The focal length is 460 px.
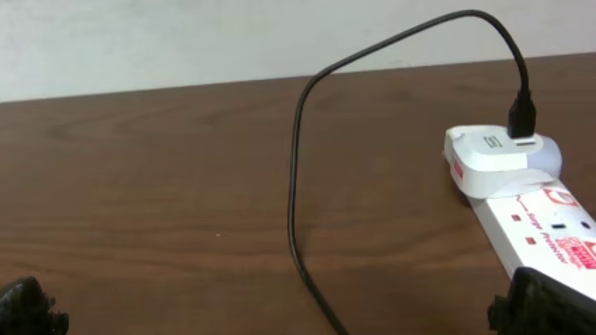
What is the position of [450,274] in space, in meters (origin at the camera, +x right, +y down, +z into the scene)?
(0.103, 0.072, 0.318)

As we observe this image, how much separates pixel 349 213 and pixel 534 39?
39.9 centimetres

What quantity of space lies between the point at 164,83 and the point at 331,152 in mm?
292

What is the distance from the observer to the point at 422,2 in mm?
569

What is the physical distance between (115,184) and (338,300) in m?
0.259

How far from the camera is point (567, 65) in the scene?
56.7 centimetres

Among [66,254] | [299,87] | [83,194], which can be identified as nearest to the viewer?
[66,254]

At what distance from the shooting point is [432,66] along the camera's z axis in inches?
23.74

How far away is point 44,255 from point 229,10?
0.361 m

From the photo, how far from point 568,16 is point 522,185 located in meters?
0.365

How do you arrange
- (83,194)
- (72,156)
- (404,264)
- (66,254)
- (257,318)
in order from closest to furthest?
(257,318) → (404,264) → (66,254) → (83,194) → (72,156)

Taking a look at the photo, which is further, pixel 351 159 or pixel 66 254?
pixel 351 159

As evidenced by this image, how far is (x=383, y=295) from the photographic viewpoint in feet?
1.012

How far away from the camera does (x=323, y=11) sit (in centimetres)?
57.2

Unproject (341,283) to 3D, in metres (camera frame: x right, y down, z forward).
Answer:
(0.029, 0.080, 0.319)

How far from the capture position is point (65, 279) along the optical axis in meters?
0.341

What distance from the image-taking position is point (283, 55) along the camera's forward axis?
1.976 ft

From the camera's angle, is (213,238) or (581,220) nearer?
(581,220)

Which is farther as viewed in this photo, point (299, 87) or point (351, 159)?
point (299, 87)

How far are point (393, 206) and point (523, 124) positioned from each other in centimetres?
11.4

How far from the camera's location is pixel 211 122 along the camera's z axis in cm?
53.3

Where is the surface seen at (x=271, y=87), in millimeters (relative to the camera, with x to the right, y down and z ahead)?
(-36, -106, 597)

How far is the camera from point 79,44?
58.6cm
